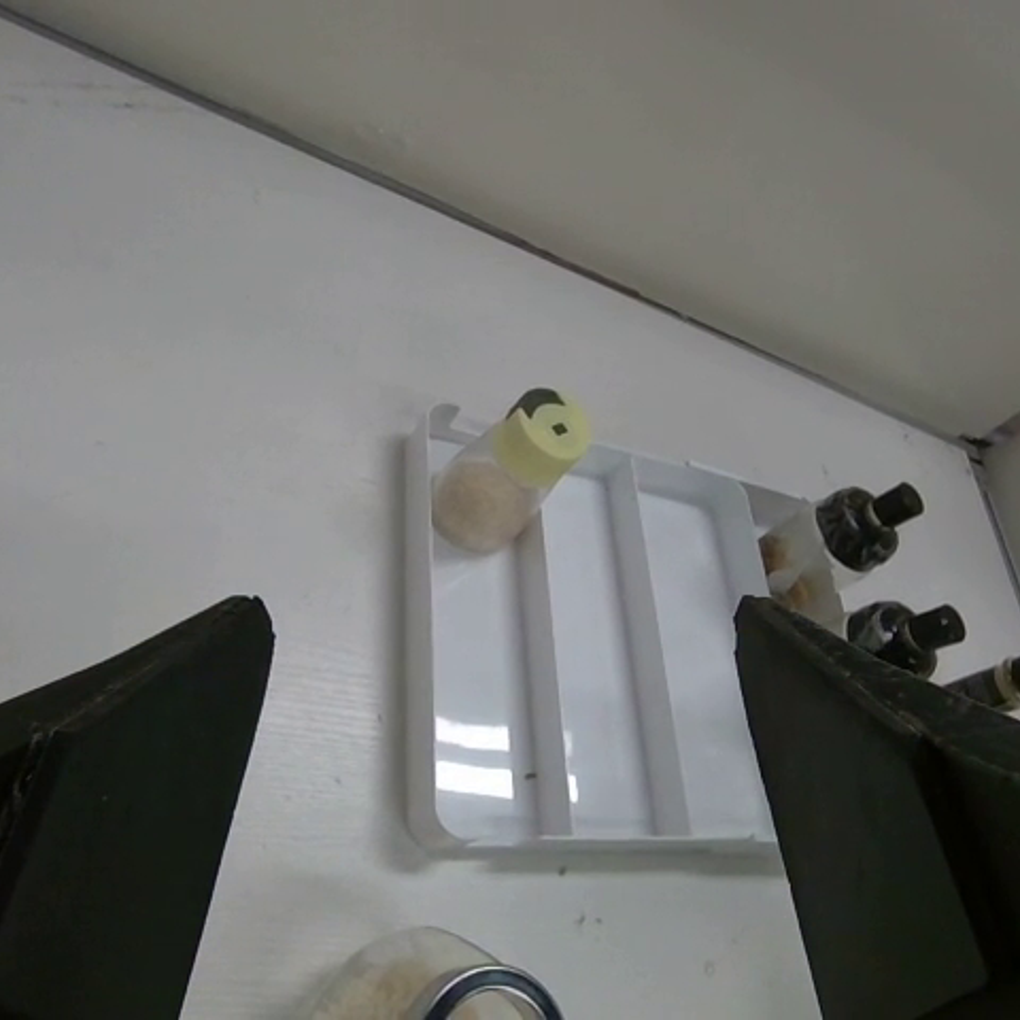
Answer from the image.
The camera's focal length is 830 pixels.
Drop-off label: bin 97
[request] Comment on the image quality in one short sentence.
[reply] The image is slightly soft and grainy, with dull, muted lighting.
[request] How wide do my fingers need to spread to hold the yellow-capped bottle seen at (x=523, y=447)?
[reply] 2in
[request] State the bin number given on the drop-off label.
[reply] The drop-off label gives bin 97.
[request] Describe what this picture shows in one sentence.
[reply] Between two dark gripper fingers, a white divided tray sits on a white surface with a yellow-capped container of pale grains in it, dark-topped bottles to its right and a glass jar in front.
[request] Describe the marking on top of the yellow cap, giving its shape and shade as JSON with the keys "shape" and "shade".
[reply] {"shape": "small diamond or square", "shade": "dark"}
